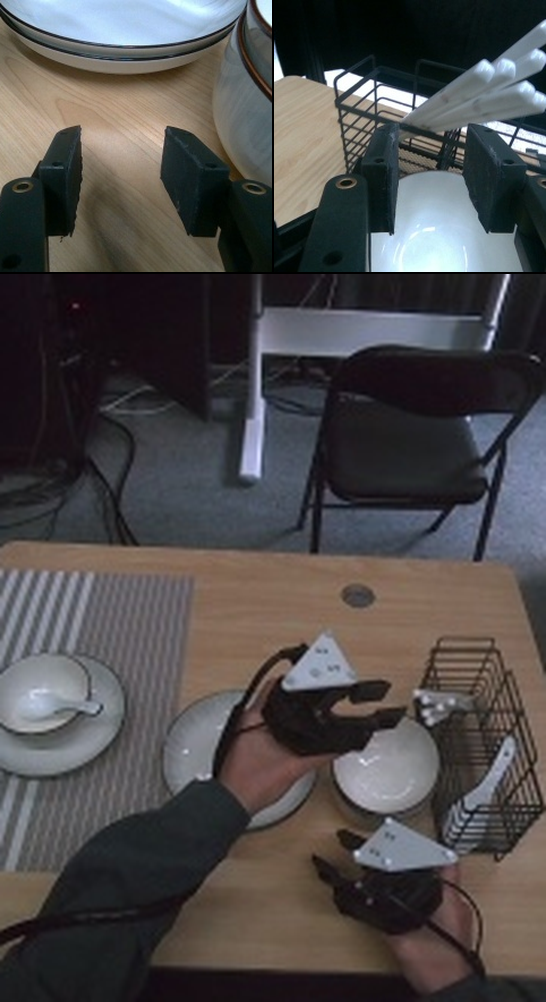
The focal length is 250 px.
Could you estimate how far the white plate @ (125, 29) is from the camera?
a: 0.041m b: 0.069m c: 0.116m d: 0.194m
d
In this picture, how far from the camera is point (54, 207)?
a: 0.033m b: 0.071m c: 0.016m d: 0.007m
b
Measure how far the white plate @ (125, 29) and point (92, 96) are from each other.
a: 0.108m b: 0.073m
b
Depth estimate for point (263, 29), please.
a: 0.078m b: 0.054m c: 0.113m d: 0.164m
a
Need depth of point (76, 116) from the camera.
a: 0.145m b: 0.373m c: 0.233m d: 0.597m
a
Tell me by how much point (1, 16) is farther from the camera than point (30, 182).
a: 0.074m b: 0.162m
a
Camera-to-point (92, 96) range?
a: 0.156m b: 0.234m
a
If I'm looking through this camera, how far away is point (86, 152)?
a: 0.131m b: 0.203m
a
